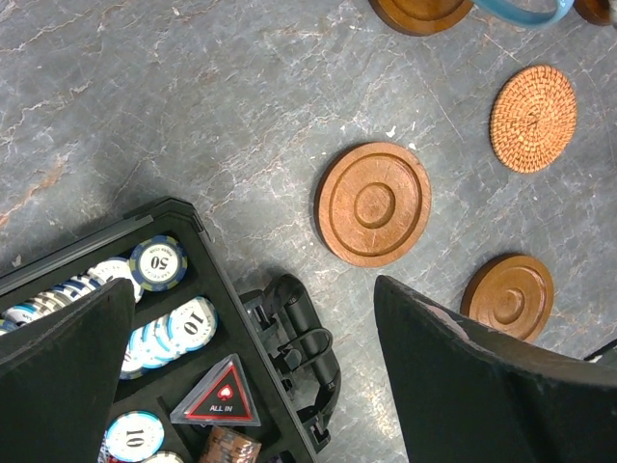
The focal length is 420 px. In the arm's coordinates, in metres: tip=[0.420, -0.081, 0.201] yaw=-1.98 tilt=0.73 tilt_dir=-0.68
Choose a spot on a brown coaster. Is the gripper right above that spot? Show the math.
Brown coaster: pixel (374, 197)
Where the gripper would land: (204, 224)
Gap right in the picture ≈ 0.154 m
Gap up in the picture ≈ 0.010 m
Picture right, in the arm's axes = (cos(yaw), sin(yaw)) = (cos(-1.98), sin(-1.98)) = (-0.398, -0.917)
Picture up, in the arm's axes = (-sin(yaw), cos(yaw)) = (0.917, -0.398)
Move = gap right × picture right + gap up × picture up = 0.154 × (-0.398, -0.917) + 0.010 × (0.917, -0.398) = (-0.052, -0.145) m
Target = tip + move = (0.420, -0.081) + (-0.052, -0.145) = (0.368, -0.226) m
Length of the move = √((-0.052)² + (-0.145)²) = 0.154 m
Lined up (within 0.02 m)? 0.154 ≥ 0.02, so no
